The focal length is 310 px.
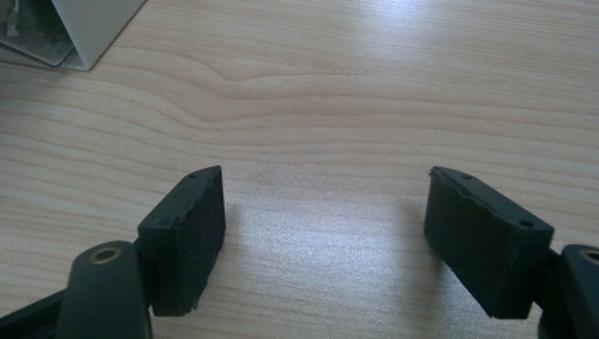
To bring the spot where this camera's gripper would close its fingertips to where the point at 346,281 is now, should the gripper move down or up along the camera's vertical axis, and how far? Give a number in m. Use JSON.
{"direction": "down", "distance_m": 0.030}

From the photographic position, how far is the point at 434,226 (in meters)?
0.091

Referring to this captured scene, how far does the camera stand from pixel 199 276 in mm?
74

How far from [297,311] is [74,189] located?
95mm

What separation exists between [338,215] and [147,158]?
0.258ft

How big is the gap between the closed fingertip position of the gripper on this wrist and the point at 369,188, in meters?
0.018

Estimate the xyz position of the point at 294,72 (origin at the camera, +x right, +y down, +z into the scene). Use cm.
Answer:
(-0.2, -4.6, 14.5)

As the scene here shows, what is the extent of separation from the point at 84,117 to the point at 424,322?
154 millimetres

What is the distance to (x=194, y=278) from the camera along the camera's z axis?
0.234ft

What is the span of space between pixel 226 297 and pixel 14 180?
0.314ft

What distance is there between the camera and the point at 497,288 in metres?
0.063

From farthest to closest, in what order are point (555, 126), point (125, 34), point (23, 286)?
point (125, 34), point (555, 126), point (23, 286)

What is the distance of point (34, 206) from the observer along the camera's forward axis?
112mm

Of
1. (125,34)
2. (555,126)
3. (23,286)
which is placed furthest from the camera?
(125,34)

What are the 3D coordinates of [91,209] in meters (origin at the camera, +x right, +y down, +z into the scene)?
(-0.076, 0.015, 0.112)

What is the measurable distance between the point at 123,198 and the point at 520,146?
158 mm

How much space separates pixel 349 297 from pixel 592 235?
0.090m

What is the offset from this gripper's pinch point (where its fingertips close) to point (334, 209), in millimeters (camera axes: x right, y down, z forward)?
(4, 8, 0)

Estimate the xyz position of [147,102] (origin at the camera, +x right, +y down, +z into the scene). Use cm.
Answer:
(-6.8, -3.0, 13.7)

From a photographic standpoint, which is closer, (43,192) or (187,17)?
(43,192)

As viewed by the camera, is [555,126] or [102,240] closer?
[102,240]

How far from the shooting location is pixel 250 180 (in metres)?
0.118

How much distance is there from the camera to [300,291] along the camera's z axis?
0.324ft

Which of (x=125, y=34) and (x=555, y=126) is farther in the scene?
(x=125, y=34)

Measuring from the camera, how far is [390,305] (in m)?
0.097

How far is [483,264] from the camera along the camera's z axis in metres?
0.067

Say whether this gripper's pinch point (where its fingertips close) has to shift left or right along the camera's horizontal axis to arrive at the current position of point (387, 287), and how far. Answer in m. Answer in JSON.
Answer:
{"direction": "right", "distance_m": 0.020}
